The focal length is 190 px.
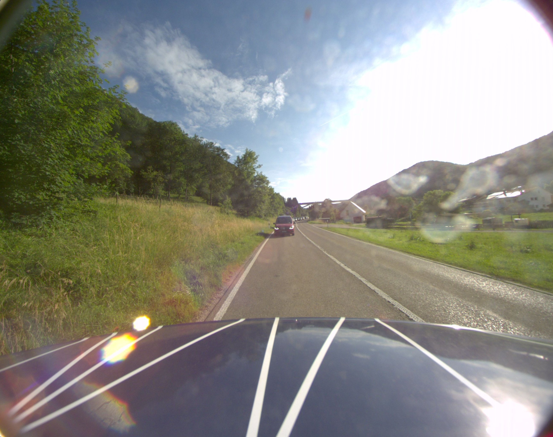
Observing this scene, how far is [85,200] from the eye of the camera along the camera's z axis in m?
6.22

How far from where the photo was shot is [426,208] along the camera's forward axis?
50439mm

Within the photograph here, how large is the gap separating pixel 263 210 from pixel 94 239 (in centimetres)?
3639

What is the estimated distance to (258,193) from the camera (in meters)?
36.8

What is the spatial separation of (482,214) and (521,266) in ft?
255

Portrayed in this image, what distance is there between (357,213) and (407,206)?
53.7ft

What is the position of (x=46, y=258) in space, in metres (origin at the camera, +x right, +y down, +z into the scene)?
(-5.08, 0.84, 4.28)

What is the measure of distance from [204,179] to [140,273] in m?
56.2

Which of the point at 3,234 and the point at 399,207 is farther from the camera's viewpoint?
the point at 399,207

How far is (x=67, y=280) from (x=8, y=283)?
774mm

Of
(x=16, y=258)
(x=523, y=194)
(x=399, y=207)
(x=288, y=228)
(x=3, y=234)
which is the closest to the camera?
(x=16, y=258)

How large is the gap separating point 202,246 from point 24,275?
5.08 meters

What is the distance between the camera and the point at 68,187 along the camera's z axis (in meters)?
6.14

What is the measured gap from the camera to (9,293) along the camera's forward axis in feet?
9.09

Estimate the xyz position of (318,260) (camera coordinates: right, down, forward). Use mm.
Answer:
(1579, 1520, 7516)

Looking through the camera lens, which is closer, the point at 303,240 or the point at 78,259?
the point at 78,259

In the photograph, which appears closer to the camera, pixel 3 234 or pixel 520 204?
pixel 3 234

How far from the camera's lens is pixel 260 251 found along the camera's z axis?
32.5 ft

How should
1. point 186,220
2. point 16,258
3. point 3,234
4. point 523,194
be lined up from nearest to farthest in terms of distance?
point 16,258
point 3,234
point 186,220
point 523,194

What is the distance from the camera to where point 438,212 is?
46.9m

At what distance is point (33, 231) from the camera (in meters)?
5.06

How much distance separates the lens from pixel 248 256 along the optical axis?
8538 mm

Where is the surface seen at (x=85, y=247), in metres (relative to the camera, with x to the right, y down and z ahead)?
(-5.50, 0.77, 5.56)
